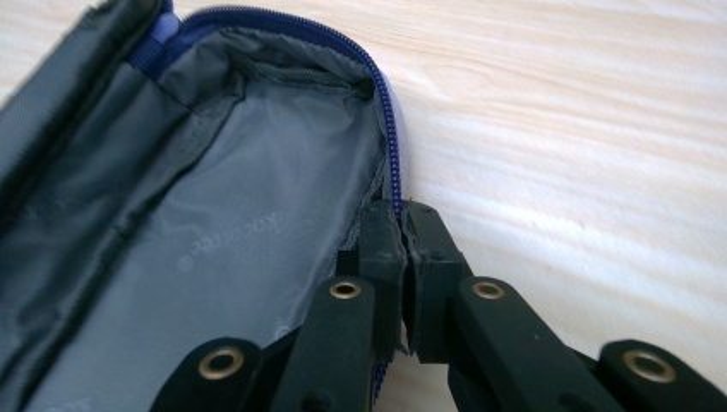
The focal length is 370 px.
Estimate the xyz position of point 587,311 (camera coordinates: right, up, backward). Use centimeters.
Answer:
(7.4, -3.5, -12.2)

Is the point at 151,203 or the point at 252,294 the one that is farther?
the point at 151,203

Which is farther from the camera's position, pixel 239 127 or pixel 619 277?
pixel 239 127

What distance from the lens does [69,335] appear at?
0.14 meters

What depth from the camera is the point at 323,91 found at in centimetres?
16.4

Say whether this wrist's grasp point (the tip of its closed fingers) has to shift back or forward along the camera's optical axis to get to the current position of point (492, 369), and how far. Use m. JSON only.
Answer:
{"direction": "back", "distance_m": 0.057}

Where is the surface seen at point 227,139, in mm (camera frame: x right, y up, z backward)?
(-61, 30, -169)

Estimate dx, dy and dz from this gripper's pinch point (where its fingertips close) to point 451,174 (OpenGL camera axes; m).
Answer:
(0.026, 0.019, -0.035)

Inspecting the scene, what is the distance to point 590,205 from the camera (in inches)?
5.25

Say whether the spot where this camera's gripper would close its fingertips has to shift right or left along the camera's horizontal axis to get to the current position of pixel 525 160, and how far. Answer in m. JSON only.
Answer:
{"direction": "right", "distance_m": 0.054}

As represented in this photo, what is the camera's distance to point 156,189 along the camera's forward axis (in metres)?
0.17

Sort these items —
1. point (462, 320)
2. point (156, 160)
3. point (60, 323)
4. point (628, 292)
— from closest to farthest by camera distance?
1. point (462, 320)
2. point (628, 292)
3. point (60, 323)
4. point (156, 160)

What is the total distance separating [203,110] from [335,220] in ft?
0.29

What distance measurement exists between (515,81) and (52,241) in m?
0.20

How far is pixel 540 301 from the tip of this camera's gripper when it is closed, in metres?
0.06

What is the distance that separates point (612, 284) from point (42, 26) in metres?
0.34

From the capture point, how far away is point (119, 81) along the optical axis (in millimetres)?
156

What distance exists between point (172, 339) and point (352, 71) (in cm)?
11.9

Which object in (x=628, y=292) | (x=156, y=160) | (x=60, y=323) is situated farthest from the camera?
(x=156, y=160)

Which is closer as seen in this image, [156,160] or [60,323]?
[60,323]

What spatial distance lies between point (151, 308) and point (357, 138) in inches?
4.08

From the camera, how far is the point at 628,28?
0.16 m

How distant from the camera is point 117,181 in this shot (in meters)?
0.16

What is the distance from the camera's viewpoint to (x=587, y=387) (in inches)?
1.96

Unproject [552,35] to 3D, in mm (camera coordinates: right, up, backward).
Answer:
(83, 75, -162)

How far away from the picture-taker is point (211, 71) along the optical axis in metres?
0.16

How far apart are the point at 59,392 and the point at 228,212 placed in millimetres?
85
